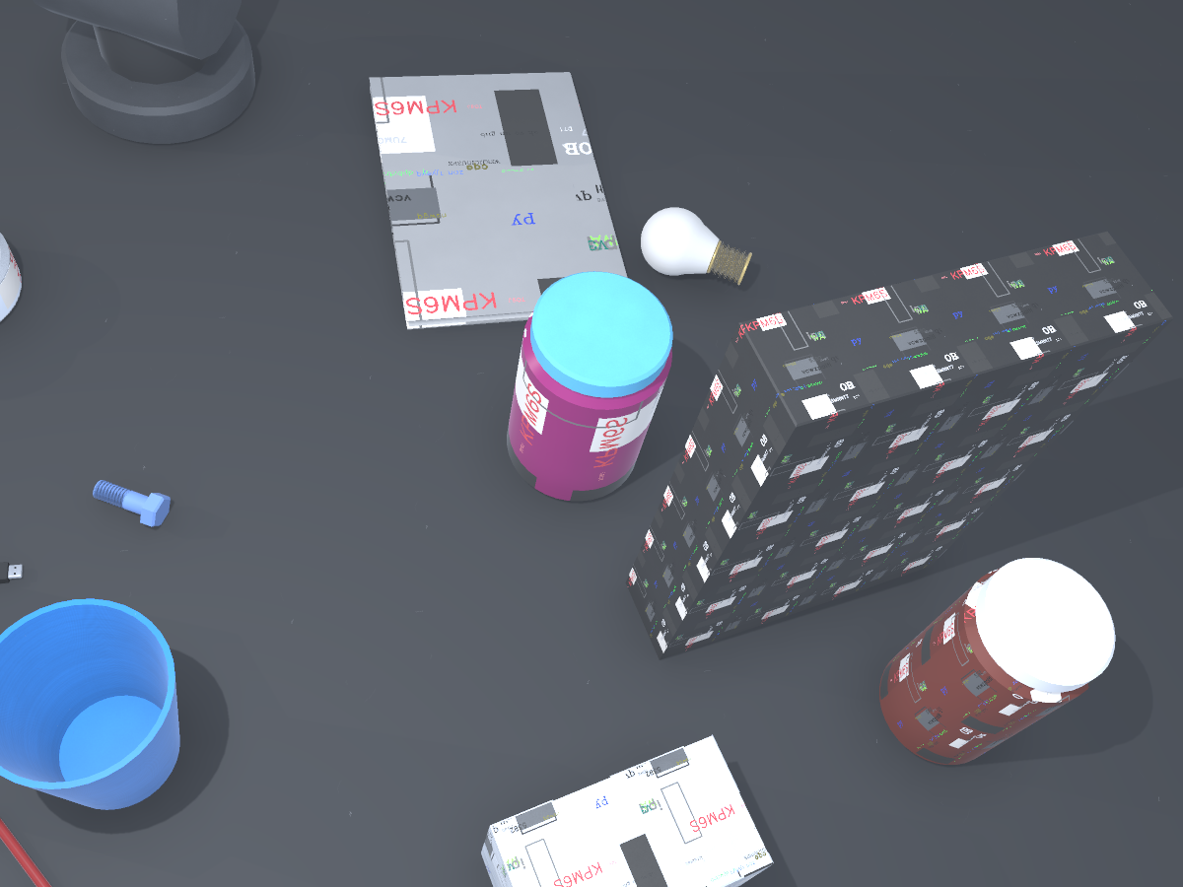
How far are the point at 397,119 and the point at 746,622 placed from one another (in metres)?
0.468

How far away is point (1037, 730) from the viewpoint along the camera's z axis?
2.271 feet

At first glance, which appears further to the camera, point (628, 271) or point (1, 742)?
point (628, 271)

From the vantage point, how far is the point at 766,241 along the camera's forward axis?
0.866 meters

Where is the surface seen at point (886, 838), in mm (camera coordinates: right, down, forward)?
(170, 227, 644)

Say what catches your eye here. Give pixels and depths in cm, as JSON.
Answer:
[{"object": "jar", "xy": [997, 661], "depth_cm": 56.2}, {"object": "cup", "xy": [88, 704], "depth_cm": 61.0}]

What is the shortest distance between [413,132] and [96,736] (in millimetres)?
487

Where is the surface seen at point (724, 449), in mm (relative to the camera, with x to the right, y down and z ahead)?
(61, 3, 515)

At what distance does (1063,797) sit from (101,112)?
78.9 centimetres

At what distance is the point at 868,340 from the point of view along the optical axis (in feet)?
1.554

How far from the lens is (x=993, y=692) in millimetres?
574

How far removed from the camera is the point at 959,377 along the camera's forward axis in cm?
47.1

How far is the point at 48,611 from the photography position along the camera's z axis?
53.7 cm

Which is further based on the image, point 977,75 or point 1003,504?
point 977,75

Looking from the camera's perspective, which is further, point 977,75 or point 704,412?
point 977,75

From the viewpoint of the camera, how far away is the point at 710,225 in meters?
0.866

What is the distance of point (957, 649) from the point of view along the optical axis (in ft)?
1.922

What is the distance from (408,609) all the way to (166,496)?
16.1 cm
